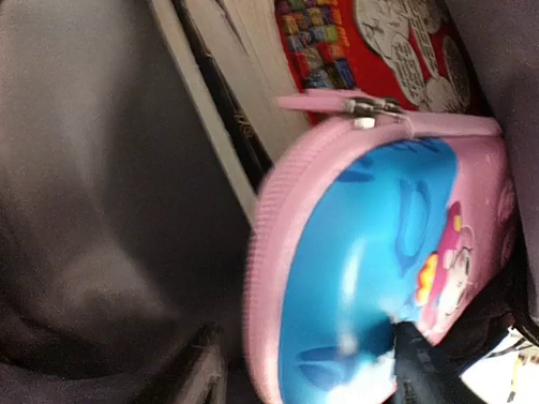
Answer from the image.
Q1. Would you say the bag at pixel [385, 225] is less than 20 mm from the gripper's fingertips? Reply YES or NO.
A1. NO

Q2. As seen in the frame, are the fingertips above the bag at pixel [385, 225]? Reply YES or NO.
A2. NO

